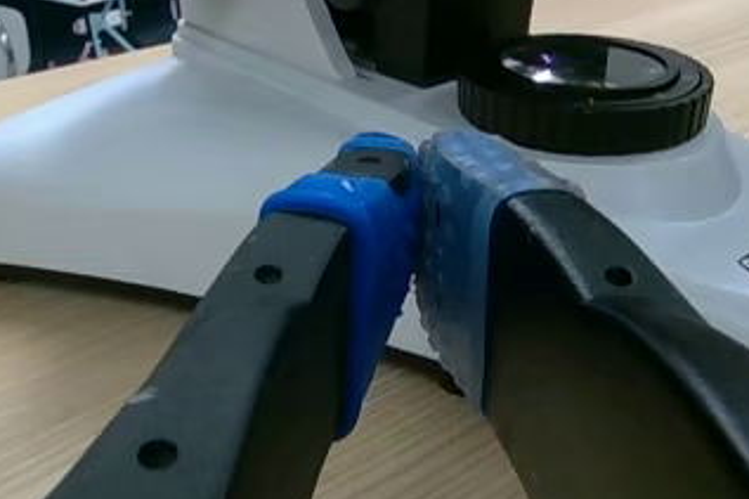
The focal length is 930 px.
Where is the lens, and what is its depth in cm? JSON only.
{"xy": [587, 76], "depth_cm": 23.5}
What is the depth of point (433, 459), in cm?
23.2
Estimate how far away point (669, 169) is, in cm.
22.1
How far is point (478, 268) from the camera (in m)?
0.11
